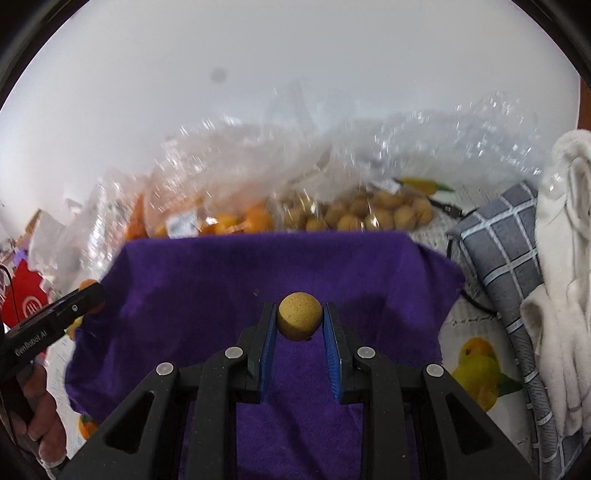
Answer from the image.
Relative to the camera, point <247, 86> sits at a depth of 20.2 cm.
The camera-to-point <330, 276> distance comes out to 17.8 cm.
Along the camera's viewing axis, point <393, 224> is 19.7 cm out.
